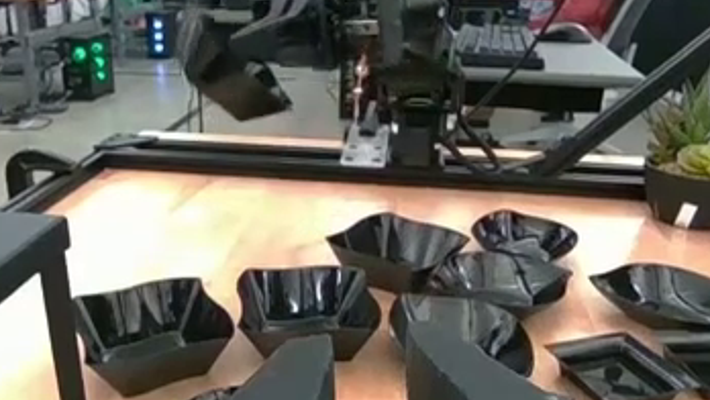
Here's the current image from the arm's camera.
How far from the surface at [627, 101] is the surface at [513, 127]? (Unit: cm) A rough figure will do. Don't use digits.
=> Forty-two centimetres
Of the surface at [100, 80] and the surface at [513, 127], which lies nearer to the camera?
=> The surface at [513, 127]
Depth check: is the surface at [627, 101] in front of the surface at [543, 245] from the camera's point of view?
=> No
80 centimetres: is the surface at [247, 286] farther than that from the camera?
=> No
37 centimetres: is the surface at [52, 164] farther than that from the camera?
=> Yes
what is distance of the surface at [660, 131] to the camera
(Unit: cm) A rough figure will do. Don't use digits.
=> Sixty-nine centimetres
